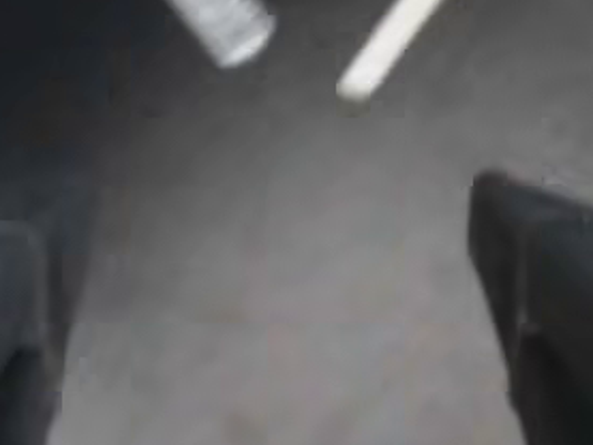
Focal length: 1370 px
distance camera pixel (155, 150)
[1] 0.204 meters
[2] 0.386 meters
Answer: [2] 0.386 meters
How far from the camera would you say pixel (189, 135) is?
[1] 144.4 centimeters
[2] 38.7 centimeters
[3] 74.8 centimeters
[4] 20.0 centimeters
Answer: [2] 38.7 centimeters
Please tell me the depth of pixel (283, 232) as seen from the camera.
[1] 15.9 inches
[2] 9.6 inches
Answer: [1] 15.9 inches
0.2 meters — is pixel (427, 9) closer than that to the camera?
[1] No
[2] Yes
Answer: [1] No
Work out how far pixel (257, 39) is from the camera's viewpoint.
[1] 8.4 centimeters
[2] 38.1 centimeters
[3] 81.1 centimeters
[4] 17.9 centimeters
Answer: [2] 38.1 centimeters
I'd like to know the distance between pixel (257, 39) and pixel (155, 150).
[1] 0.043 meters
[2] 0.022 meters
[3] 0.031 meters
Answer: [1] 0.043 meters
